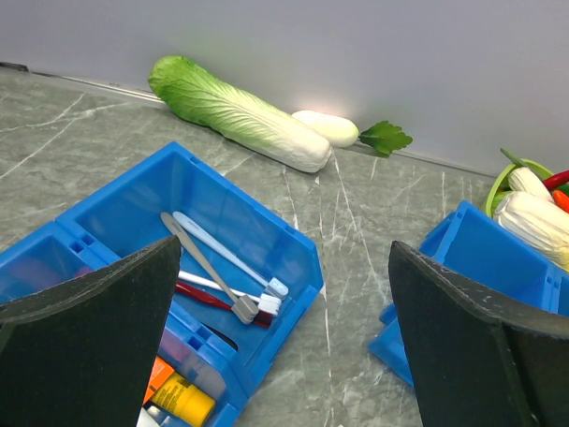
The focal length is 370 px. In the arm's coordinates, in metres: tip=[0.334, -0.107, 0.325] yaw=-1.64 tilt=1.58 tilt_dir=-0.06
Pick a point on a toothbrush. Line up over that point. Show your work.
Toothbrush: pixel (275, 287)
Spot straight below the gripper: (199, 397)
Gap right in the image ≈ 0.070 m
Gap up in the image ≈ 0.132 m
Image right, in the arm's axes = (cos(yaw), sin(yaw)) = (cos(-1.64), sin(-1.64)) = (-0.069, -0.998)
Image up, in the arm's axes = (-sin(yaw), cos(yaw)) = (0.998, -0.069)
Move = gap right × image right + gap up × image up = 0.070 × (-0.069, -0.998) + 0.132 × (0.998, -0.069) = (0.127, -0.079) m
Goal = tip + move = (0.334, -0.107) + (0.127, -0.079) = (0.461, -0.186) m
Distance to move = √(0.127² + (-0.079)²) = 0.150 m
Already lined up (within 0.02 m)? 0.150 ≥ 0.02, so no
